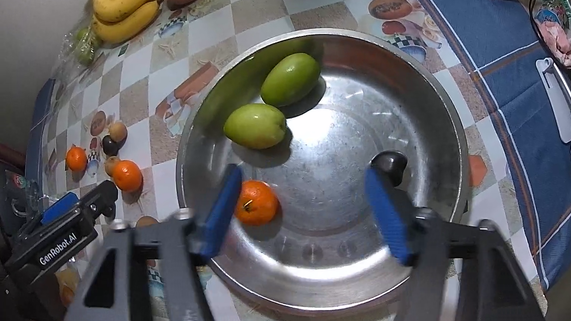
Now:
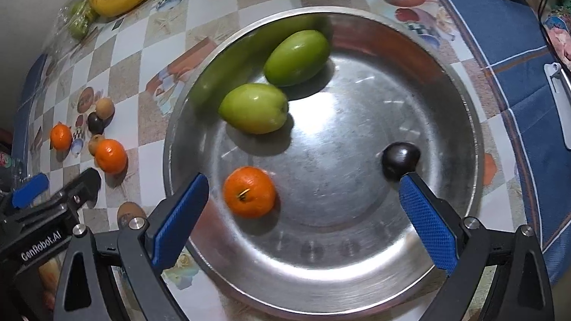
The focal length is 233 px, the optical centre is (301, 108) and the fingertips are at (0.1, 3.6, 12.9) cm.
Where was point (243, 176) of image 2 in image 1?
[247, 189]
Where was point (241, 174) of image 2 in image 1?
[245, 187]
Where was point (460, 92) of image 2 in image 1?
[443, 100]
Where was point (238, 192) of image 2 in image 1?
[243, 203]
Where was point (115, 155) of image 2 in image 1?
[131, 174]
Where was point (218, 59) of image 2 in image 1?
[220, 83]
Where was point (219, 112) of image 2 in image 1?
[224, 131]
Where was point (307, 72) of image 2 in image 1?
[301, 91]
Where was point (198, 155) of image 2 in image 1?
[207, 171]
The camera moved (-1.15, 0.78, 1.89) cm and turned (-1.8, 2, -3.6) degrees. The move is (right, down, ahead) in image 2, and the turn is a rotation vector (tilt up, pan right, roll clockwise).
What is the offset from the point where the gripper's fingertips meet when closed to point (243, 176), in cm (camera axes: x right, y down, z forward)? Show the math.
In image 1: (247, 189)
Lens distortion: small
Corrected for the turn = (247, 189) rotated by (1.8, -2, 3.6) degrees = (234, 178)
Shift in x = 234 - 243 = -9 px, too small to triangulate
Depth ≈ 14.7 cm
Right of the camera ≈ -3.9 cm
Down from the camera ≈ 4.5 cm
From the fingertips = (right, down, depth) - fingertips = (-3.9, 4.5, 14.7) - (0.1, 3.6, 12.9) = (-4.0, 0.9, 1.8) cm
Between the fingers? maybe
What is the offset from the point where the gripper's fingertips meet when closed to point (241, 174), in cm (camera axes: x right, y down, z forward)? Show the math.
In image 1: (245, 187)
Lens distortion: small
Corrected for the turn = (245, 187) rotated by (1.8, -2, 3.6) degrees = (232, 176)
Shift in x = 232 - 241 = -9 px, too small to triangulate
Depth ≈ 14.8 cm
Right of the camera ≈ -4.1 cm
Down from the camera ≈ 4.4 cm
From the fingertips = (right, down, depth) - fingertips = (-4.1, 4.4, 14.8) - (0.1, 3.6, 12.9) = (-4.2, 0.8, 1.9) cm
Between the fingers? no
